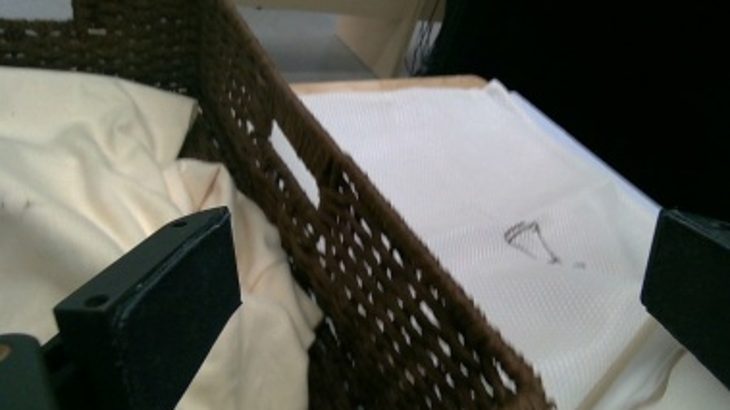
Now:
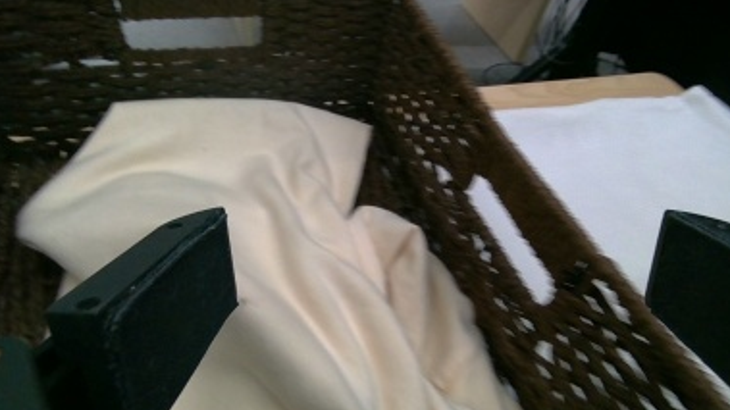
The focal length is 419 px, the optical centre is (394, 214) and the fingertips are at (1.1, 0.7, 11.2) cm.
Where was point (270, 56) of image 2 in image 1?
[85, 33]
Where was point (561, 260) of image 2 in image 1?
[319, 164]
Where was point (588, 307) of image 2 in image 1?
[339, 194]
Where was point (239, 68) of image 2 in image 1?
[52, 42]
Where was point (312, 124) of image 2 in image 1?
[135, 95]
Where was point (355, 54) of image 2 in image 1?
[177, 38]
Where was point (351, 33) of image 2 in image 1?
[169, 17]
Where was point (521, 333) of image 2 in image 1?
[306, 239]
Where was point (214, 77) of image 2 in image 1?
[25, 49]
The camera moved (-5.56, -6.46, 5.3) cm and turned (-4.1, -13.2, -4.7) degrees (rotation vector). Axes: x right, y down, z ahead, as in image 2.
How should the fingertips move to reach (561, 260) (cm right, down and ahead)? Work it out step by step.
Same point in image 1: (319, 164)
Lens distortion: small
With the camera's turn undone = (319, 164) rotated by (4.1, 13.2, 4.7) degrees = (422, 132)
Disparity in x = 422 - 561 = -139 px
Pixels from centre = 422 - 394 = 28 px
Depth = (focal length · move right - pixels from centre · move ahead) / disparity = (419 · (-5.56) - 28 · 5.3) / (-139) = (-2329.64 - 148.4) / (-139) = -2478.04 / (-139) = 17.8 cm
Right of the camera = (x - centre x) · depth / focal length = (561 - 394) · 17.8 / 419 = 7.1 cm
Down from the camera = (y - centre y) · depth / focal length = (260 - 214) · 17.8 / 419 = 2.0 cm
From the fingertips = (right, down, depth) - fingertips = (7.1, 2.0, 17.8) - (1.1, 0.7, 11.2) = (6.0, 1.3, 6.6) cm
Between the fingers? no
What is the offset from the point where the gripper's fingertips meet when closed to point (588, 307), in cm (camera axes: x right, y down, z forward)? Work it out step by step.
Same point in image 1: (339, 194)
Lens distortion: small
With the camera's turn undone = (339, 194) rotated by (4.1, 13.2, 4.7) degrees = (439, 163)
Disparity in x = 439 - 588 = -149 px
Pixels from centre = 439 - 394 = 45 px
Depth = (focal length · move right - pixels from centre · move ahead) / disparity = (419 · (-5.56) - 45 · 5.3) / (-149) = (-2329.64 - 238.5) / (-149) = -2568.14 / (-149) = 17.2 cm
Right of the camera = (x - centre x) · depth / focal length = (588 - 394) · 17.2 / 419 = 8.0 cm
Down from the camera = (y - centre y) · depth / focal length = (307 - 214) · 17.2 / 419 = 3.8 cm
From the fingertips = (right, down, depth) - fingertips = (8.0, 3.8, 17.2) - (1.1, 0.7, 11.2) = (6.9, 3.1, 6.0) cm
Between the fingers? no
